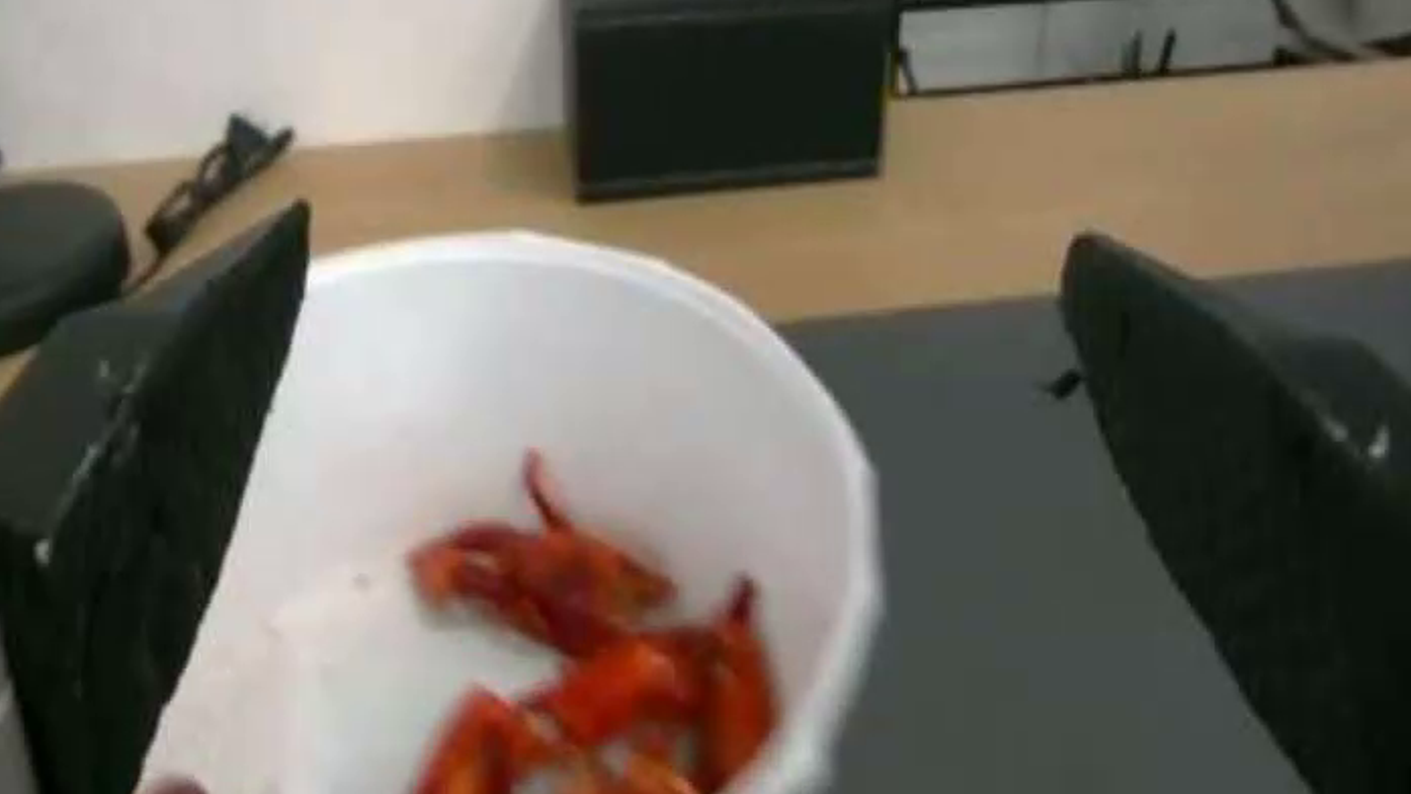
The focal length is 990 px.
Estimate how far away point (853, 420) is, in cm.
45.5
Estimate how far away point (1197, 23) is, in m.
3.170
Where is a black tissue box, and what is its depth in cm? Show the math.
Position in the image: (705, 88)
Edge pixels: (564, 79), (888, 62)
Apparent size = √((888 − 564)² + (79 − 62)²) = 324 px
True size ≈ 20.8 cm
Distance = focal length × true size / apparent size = 990 × 20.8 / 324 = 63.6 cm
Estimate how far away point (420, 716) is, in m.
0.334
